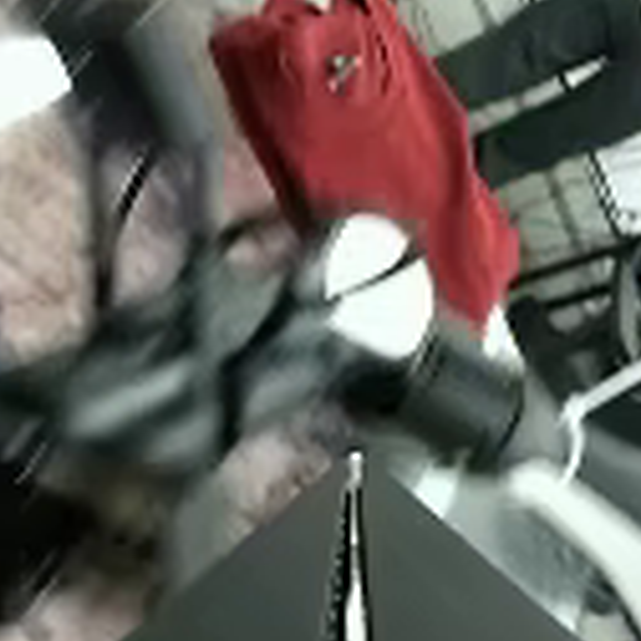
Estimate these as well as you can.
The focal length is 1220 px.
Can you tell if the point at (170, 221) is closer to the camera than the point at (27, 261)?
no
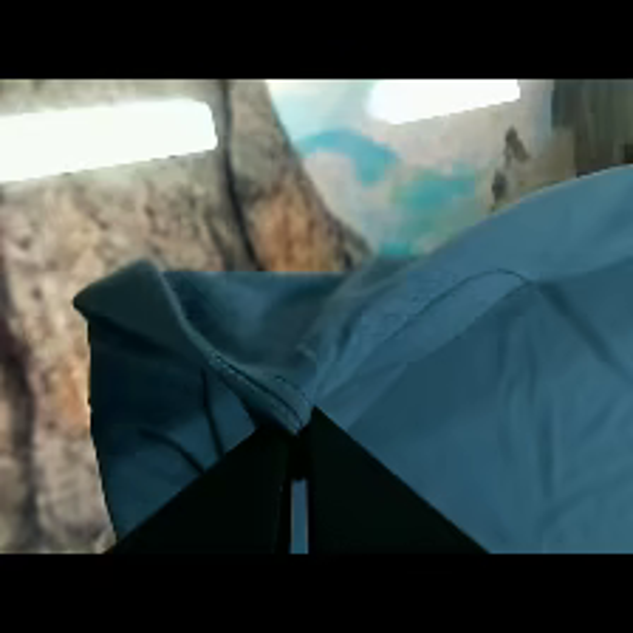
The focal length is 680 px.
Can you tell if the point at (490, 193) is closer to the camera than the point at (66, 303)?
no
